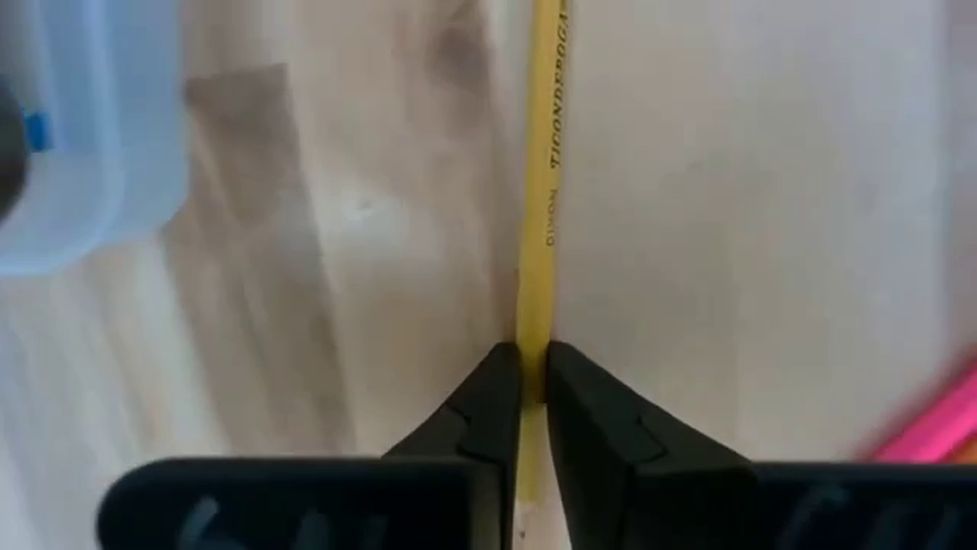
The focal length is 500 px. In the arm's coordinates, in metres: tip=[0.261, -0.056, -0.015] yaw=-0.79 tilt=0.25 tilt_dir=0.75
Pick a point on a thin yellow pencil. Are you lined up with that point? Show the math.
Thin yellow pencil: at (538, 182)
Where the gripper would land: (537, 366)
Offset right in the image ≈ -0.001 m
Offset up in the image ≈ 0.039 m
Image right, in the arm's axes = (cos(yaw), sin(yaw)) = (cos(-0.79), sin(-0.79)) = (0.704, -0.710)
Image up, in the arm's axes = (-sin(yaw), cos(yaw)) = (0.710, 0.704)
Move = offset right × image right + offset up × image up = -0.001 × (0.704, -0.710) + 0.039 × (0.710, 0.704) = (0.027, 0.028) m
Target = tip + move = (0.261, -0.056) + (0.027, 0.028) = (0.288, -0.028) m
Distance to move = √(0.027² + 0.028²) = 0.039 m
Lined up (within 0.02 m)? 0.039 ≥ 0.02, so no
